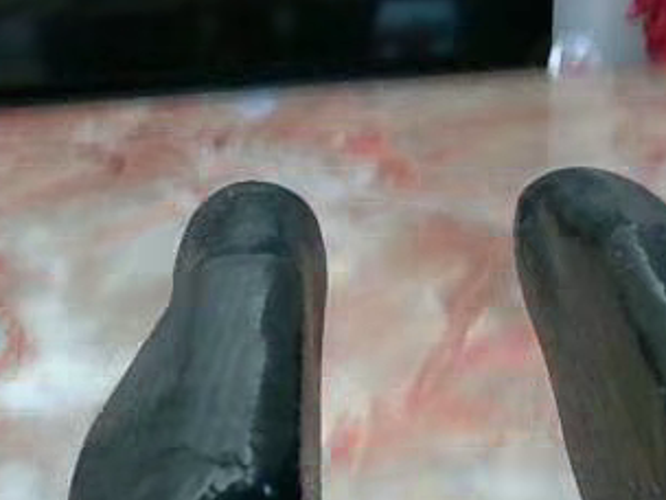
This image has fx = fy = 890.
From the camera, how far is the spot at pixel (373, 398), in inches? About 14.1 in from the camera.
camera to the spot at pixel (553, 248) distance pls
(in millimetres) Somewhere near 91 mm.
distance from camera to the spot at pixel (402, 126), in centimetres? Approximately 76.5 cm.
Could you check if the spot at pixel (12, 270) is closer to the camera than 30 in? yes
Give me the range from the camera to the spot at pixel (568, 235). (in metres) About 0.087 m.
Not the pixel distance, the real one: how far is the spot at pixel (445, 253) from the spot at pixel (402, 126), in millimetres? About 295 mm, straight-line.
